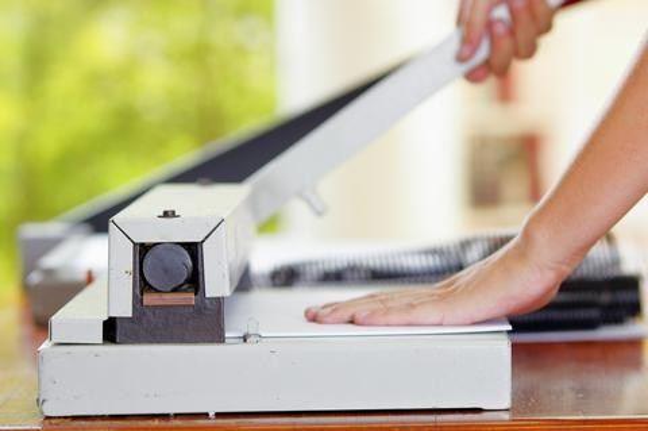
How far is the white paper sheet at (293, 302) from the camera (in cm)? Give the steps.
Edges: (225, 323), (506, 320)
True size ~ 19.7 cm
Size in the image = sqrt((506 - 225)**2 + (323 - 320)**2) = 281 px
Focal length ~ 2130 px
Distance from the camera = focal length * true size / size in the image = 2130 * 19.7 / 281 = 149.3 cm
